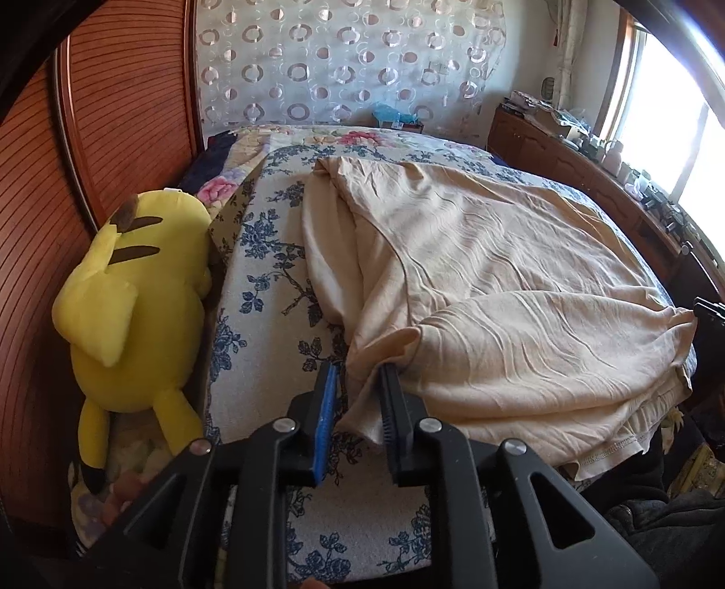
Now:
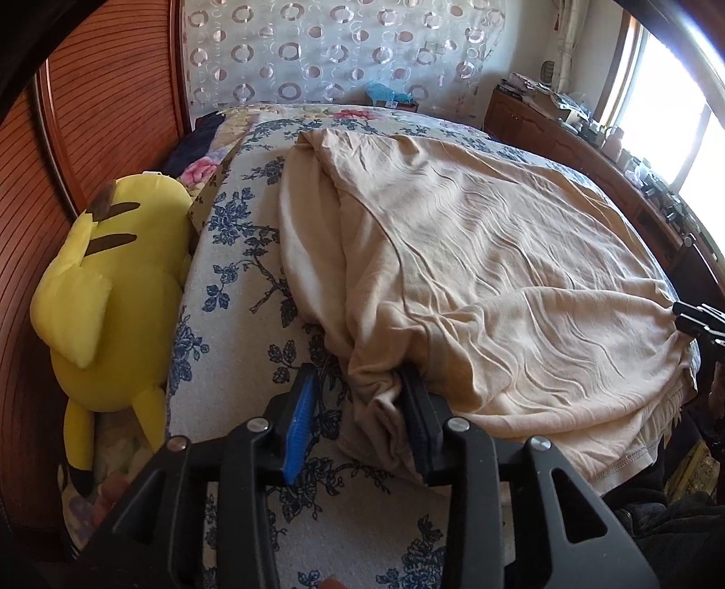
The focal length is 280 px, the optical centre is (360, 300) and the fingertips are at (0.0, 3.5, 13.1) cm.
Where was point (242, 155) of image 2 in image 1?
[265, 179]
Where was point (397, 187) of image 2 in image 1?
[404, 211]
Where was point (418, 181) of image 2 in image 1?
[422, 205]
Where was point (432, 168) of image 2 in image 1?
[435, 192]
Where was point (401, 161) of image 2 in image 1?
[408, 186]
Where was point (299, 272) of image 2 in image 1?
[323, 282]
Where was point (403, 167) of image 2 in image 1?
[409, 192]
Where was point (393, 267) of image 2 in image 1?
[399, 278]
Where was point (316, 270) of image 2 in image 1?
[338, 281]
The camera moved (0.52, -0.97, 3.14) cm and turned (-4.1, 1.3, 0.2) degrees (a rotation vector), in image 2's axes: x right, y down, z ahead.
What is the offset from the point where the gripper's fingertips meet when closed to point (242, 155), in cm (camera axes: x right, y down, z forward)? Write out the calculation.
In image 1: (265, 179)
Lens distortion: too large to triangulate
Depth by eye ≈ 24.4 cm
Right of the camera ≈ -12.2 cm
Down from the camera ≈ -15.1 cm
From the fingertips = (right, down, depth) - fingertips = (-12.2, -15.1, 24.4) - (0.0, 3.5, 13.1) = (-12.2, -18.6, 11.3) cm
Between the fingers? no
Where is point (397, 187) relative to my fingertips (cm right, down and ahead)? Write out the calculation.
In image 1: (404, 211)
Lens distortion: small
Without the rotation = (404, 211) rotated by (4.1, -1.3, -0.2) degrees = (398, 189)
Parallax in y = 189 - 187 = 2 px, too small to triangulate
Depth by eye ≈ 20.1 cm
Right of the camera ≈ 2.8 cm
Down from the camera ≈ -8.7 cm
From the fingertips = (right, down, depth) - fingertips = (2.8, -8.7, 20.1) - (0.0, 3.5, 13.1) = (2.8, -12.2, 7.0) cm
Between the fingers? no
